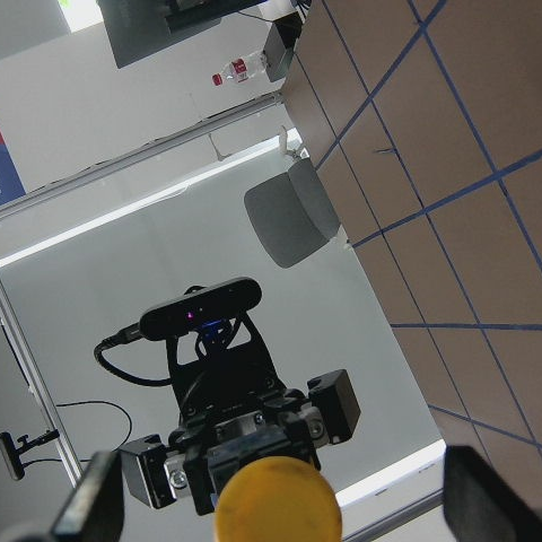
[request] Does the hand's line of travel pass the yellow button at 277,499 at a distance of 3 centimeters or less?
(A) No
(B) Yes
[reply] (B)
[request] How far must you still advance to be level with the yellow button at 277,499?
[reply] 0.7 centimeters
